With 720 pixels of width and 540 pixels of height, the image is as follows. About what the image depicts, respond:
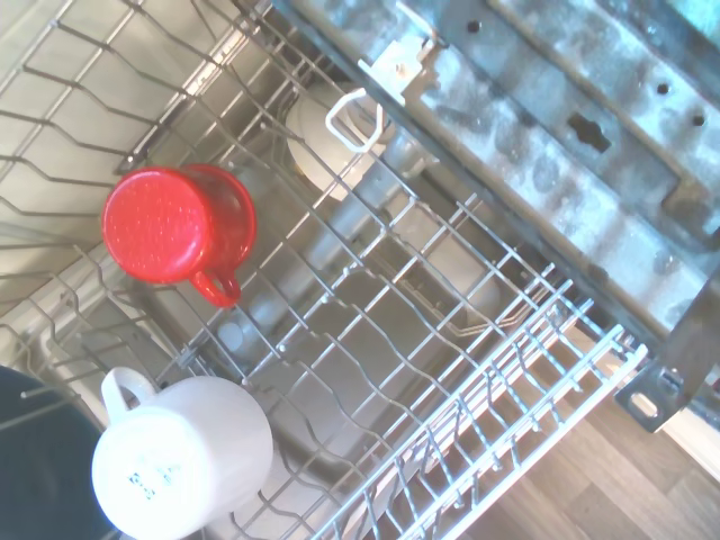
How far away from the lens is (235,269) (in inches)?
19.93

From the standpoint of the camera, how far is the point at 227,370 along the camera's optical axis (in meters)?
0.535

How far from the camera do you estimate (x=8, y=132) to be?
1.862 feet

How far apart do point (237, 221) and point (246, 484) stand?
0.185m

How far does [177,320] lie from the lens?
73.1cm

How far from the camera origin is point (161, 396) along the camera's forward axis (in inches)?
18.12

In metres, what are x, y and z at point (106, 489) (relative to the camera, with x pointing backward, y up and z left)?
(-0.435, -0.138, 0.168)

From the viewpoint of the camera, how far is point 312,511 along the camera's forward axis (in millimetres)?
536

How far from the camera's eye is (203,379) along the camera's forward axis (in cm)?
49.2

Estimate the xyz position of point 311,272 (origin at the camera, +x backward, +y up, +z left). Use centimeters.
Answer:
(-52.5, 0.1, 4.6)

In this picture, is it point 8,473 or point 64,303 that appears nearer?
point 8,473

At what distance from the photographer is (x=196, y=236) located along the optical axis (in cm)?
44.7

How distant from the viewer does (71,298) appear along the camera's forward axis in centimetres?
72.3

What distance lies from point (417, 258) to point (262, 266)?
4.87 inches

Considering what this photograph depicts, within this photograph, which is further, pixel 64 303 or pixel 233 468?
pixel 64 303

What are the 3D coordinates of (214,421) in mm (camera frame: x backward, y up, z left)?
(-446, -97, 102)

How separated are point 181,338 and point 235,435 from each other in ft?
0.957

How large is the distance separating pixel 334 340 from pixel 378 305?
44 mm

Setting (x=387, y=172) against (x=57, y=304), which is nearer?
(x=387, y=172)

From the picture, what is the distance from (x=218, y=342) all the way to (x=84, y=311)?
258 millimetres

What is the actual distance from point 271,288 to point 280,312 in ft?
0.066
